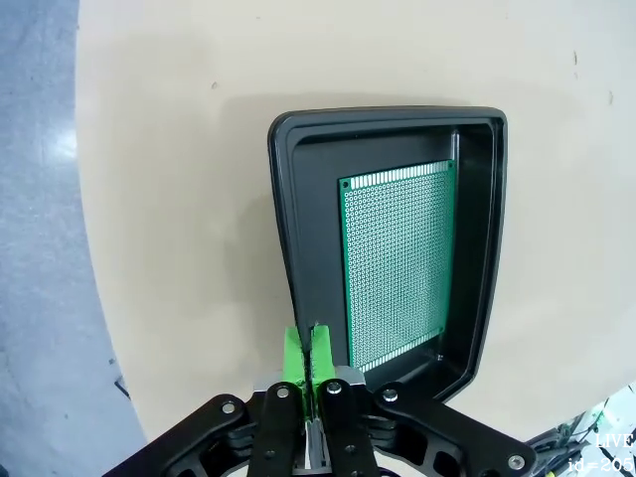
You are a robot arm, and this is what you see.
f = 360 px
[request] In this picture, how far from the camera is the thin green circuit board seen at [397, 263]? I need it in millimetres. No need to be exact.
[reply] 185 millimeters
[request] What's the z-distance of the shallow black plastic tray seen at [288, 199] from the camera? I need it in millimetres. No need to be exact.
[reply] 118 millimeters
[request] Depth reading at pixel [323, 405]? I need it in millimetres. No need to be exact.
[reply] 96 millimeters
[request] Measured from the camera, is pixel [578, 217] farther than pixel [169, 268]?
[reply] yes
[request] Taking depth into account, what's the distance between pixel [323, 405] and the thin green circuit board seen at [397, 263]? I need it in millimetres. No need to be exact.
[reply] 104 millimeters
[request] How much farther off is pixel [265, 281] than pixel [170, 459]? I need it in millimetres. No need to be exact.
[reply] 123 millimeters
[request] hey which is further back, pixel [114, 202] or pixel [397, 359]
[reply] pixel [397, 359]
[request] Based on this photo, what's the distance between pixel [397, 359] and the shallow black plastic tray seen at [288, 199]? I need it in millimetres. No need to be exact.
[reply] 141 millimeters
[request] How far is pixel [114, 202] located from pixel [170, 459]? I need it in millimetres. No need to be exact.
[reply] 135 millimeters
